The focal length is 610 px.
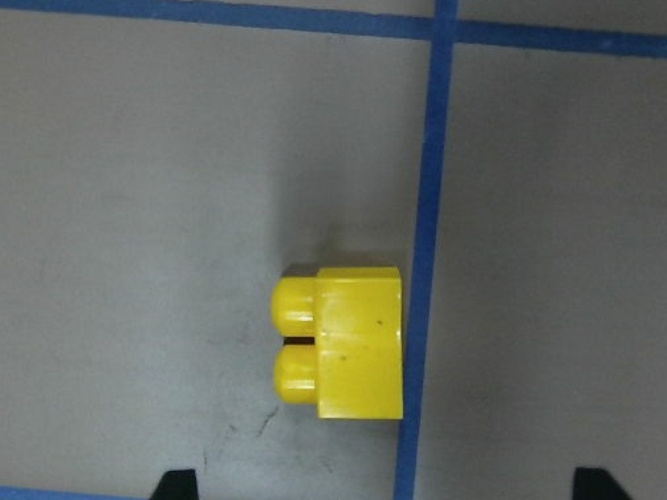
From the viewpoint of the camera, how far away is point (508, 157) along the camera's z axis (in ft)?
0.918

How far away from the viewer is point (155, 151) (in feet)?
0.933

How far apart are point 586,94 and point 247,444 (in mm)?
230

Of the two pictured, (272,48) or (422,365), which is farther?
(422,365)

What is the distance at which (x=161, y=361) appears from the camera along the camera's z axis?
0.983 ft

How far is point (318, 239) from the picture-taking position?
28.9 cm

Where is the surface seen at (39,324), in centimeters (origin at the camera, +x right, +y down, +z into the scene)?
(-14.2, 3.6, 29.8)

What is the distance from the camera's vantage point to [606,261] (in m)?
0.286

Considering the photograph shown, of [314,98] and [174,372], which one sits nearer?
[314,98]

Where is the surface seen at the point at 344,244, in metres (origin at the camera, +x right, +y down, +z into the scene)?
(0.005, -0.002, 0.289)

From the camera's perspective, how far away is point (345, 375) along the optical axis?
266 millimetres

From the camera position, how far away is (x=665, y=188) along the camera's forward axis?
0.280 meters

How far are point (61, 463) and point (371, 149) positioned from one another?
0.717 ft

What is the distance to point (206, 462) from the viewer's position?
12.06 inches

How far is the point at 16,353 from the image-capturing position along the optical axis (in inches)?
11.85

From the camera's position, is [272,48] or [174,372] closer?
[272,48]

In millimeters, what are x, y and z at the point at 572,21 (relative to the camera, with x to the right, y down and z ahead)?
(105, -101, 271)

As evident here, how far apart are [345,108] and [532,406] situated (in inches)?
6.63

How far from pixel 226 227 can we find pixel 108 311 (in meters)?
0.071

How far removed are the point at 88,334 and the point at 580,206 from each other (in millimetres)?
241

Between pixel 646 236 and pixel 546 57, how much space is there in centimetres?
9.4
